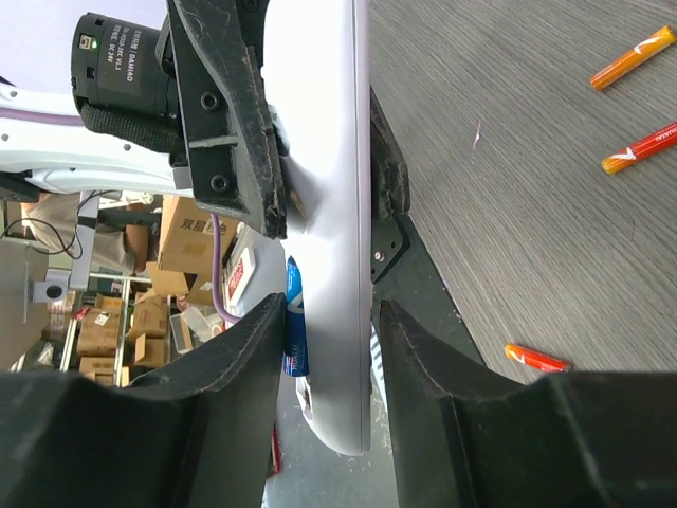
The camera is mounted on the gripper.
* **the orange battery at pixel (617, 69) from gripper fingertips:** 225 mm.
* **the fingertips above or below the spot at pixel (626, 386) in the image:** Above.
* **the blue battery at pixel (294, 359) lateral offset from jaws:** 12 mm left.
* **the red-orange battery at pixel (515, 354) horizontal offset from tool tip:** 119 mm right.
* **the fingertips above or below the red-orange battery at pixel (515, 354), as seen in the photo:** Above.
